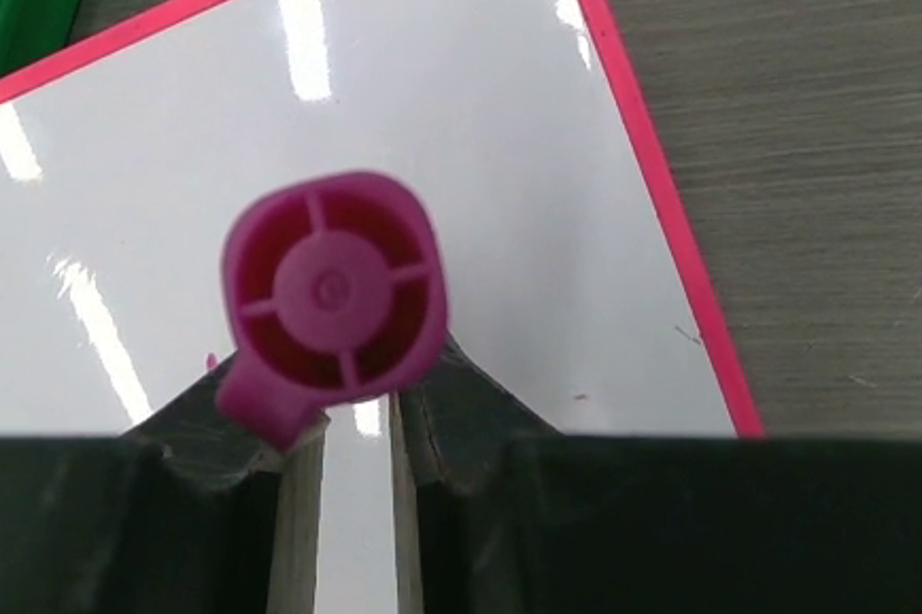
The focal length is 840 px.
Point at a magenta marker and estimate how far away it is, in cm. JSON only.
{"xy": [334, 281], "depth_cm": 6.9}
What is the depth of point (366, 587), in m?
0.199
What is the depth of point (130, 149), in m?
0.206
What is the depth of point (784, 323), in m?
0.294
